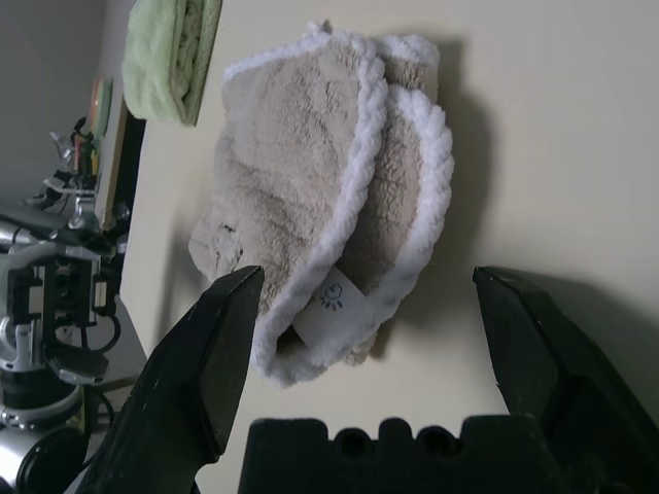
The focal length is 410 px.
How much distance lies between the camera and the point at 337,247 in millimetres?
137

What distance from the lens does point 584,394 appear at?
75 millimetres

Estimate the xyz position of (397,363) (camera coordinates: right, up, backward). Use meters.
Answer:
(0.028, -0.046, -0.158)

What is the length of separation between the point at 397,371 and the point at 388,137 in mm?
88

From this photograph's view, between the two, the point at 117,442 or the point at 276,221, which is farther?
the point at 276,221

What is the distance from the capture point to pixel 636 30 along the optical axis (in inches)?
4.04

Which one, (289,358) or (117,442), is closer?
(117,442)

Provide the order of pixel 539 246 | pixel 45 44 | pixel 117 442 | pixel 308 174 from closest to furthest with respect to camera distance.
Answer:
pixel 117 442
pixel 539 246
pixel 308 174
pixel 45 44

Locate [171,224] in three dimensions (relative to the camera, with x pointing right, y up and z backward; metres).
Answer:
(-0.176, 0.025, -0.467)

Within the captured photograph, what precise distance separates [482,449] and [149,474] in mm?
53

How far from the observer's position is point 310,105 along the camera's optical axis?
0.17 m

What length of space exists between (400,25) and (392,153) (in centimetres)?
7.5

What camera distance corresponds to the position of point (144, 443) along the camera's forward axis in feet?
0.21

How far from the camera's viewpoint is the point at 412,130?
136mm

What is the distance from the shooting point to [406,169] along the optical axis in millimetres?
137

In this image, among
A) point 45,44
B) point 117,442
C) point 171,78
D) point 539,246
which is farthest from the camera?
point 45,44

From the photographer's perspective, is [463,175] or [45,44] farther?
[45,44]

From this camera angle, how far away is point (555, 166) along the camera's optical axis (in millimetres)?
115

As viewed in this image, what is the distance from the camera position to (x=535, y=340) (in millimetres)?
87

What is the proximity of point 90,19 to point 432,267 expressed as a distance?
2313 mm

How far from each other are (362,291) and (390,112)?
0.206 feet

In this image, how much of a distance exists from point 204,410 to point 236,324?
26 millimetres

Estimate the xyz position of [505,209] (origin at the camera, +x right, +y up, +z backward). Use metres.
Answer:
(0.056, 0.012, -0.126)
